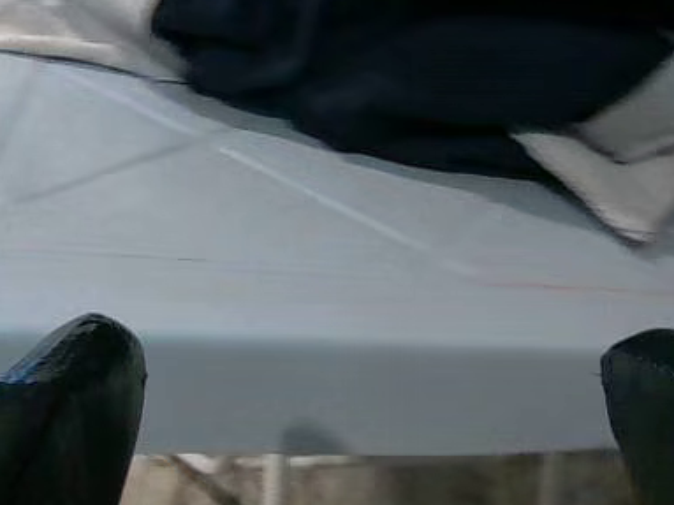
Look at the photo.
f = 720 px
### Which of point (373, 219) and point (597, 321) is the camera farther from?
point (373, 219)

### Does point (629, 102) lie beyond 0.13 m of the camera?
yep

### Estimate how far from the lens point (287, 87) is. Measure in m. Just the number.
0.301

### Is point (641, 398) further away from the camera than point (271, 491)?
nope

### how far away is point (666, 78) from the camera in this shot
Measure in m. Just the number.
0.275

### I'd like to know the distance between point (597, 321) and point (641, 398). Measure in m. Just the number.
0.128

